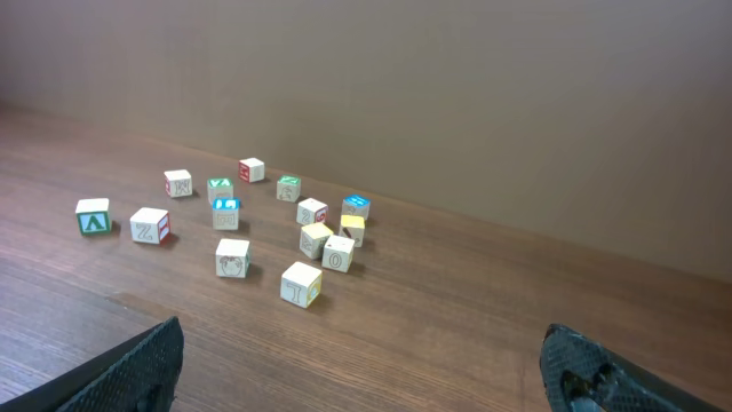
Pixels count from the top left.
From the wrist camera, does the cream oval-marked cube at pixel x=299, y=290 show up left or right of the gripper? Answer: In the photo, the cream oval-marked cube at pixel x=299, y=290 is found to the left of the gripper.
What is the distance that the fingertips are from the small wooden cube at pixel x=232, y=251 (centimeters)? Answer: Straight-line range from the fingertips to the small wooden cube at pixel x=232, y=251: 32.1 cm.
gripper pushed 10 cm where it points... still short of the cream oval-marked cube at pixel x=299, y=290? Answer: yes
